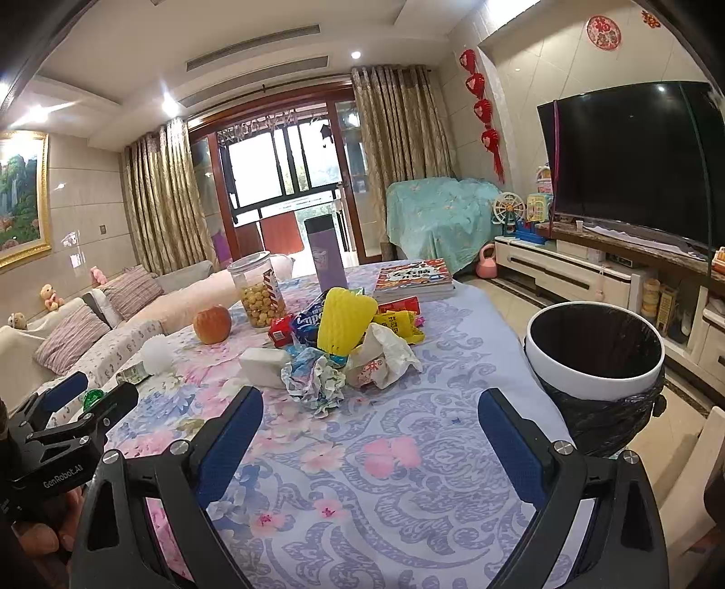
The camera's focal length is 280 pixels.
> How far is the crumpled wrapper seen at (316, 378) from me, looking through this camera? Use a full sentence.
The distance from the camera to the crumpled wrapper seen at (316, 378) is 299 millimetres.
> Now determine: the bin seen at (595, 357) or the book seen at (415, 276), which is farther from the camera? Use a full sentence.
Of the bin seen at (595, 357) and the book seen at (415, 276), the camera is farther from the book.
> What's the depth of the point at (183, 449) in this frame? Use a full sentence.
Looking through the camera, the point at (183, 449) is about 62 millimetres away.
